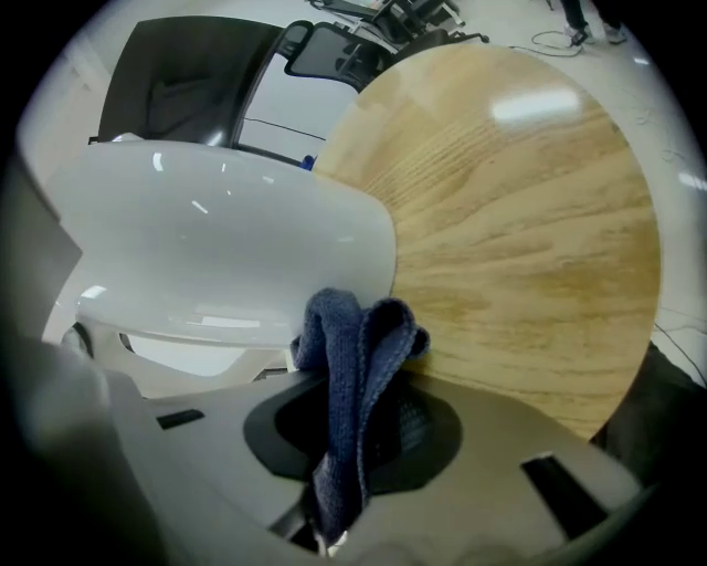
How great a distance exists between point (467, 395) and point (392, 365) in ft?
0.12

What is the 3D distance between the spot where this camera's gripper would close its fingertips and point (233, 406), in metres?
0.07

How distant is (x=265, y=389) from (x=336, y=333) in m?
0.04

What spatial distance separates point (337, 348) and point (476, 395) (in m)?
0.07

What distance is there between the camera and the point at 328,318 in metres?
0.09

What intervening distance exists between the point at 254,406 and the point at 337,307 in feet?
0.20

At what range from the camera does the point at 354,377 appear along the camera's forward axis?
0.08 metres

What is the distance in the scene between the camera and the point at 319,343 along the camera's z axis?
0.09m

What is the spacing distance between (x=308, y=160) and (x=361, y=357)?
0.72m

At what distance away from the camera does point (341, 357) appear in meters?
0.08

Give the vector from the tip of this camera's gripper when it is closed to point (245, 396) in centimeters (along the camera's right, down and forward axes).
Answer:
(-4.2, -0.3, -5.1)

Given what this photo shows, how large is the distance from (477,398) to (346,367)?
0.06 metres

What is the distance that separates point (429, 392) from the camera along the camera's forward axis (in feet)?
0.21

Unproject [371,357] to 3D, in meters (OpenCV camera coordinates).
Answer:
(0.008, 0.042, 0.086)

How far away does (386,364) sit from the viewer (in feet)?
0.26

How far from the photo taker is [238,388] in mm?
59

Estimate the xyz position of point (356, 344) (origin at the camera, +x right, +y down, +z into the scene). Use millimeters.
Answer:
(-1, 32, 83)

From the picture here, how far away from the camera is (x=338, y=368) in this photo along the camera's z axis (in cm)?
7.7

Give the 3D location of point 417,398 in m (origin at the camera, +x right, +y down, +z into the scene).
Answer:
(0.028, 0.055, 0.066)

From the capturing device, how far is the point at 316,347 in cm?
9.2
